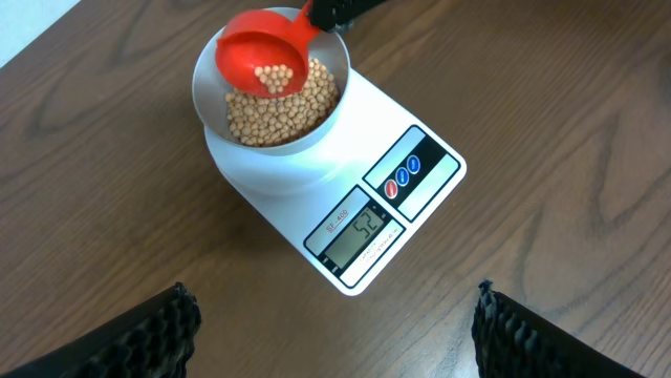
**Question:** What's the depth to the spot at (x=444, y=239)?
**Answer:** 290 millimetres.

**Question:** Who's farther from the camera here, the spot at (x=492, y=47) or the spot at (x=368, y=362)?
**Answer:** The spot at (x=492, y=47).

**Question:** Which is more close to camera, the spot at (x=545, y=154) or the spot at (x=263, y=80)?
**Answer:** The spot at (x=263, y=80).

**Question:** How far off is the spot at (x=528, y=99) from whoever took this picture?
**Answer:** 316 millimetres.

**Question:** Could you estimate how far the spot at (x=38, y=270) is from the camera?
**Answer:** 318 millimetres.

